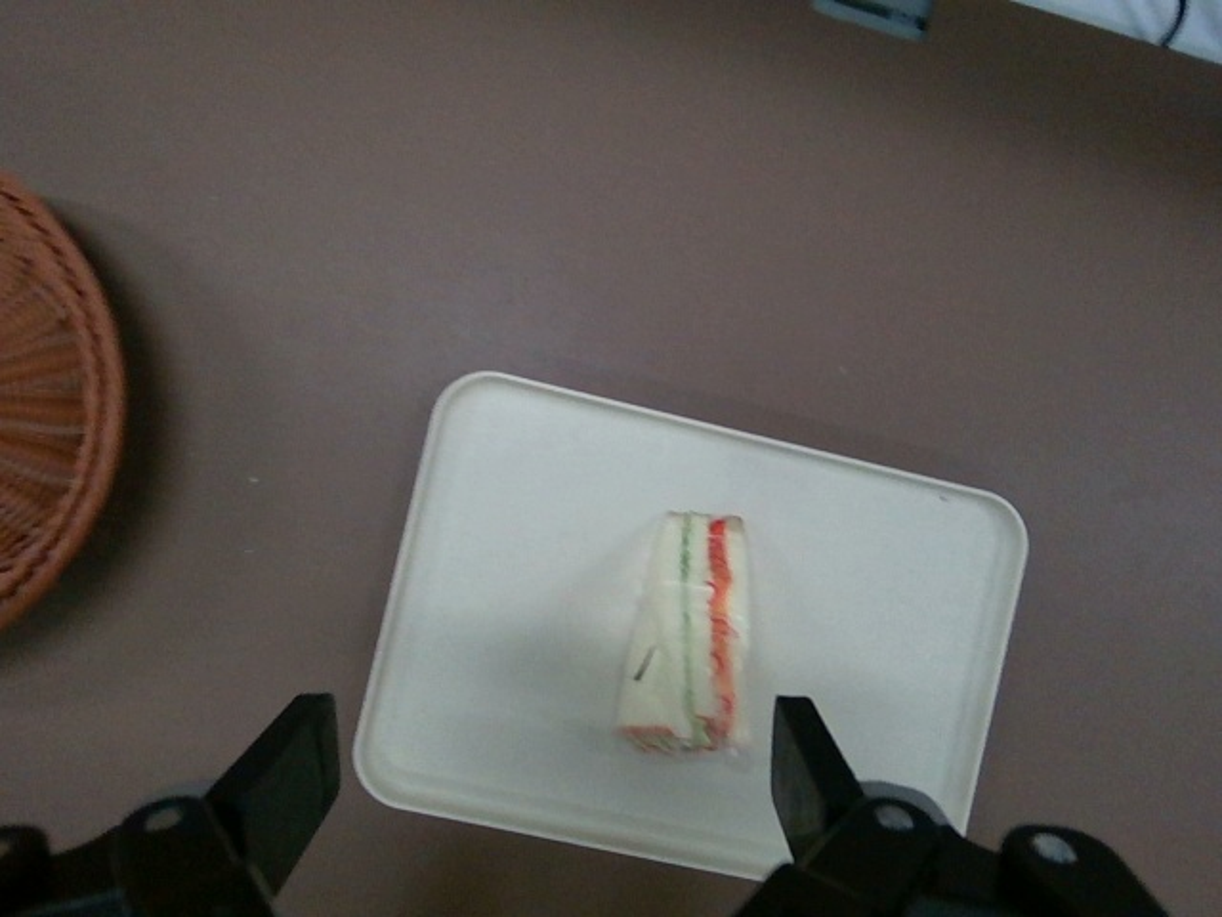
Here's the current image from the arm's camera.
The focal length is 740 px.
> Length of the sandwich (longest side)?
It's 0.136 meters long.
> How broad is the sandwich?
It's about 0.069 meters across.
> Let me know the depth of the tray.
The camera is 0.450 meters from the tray.
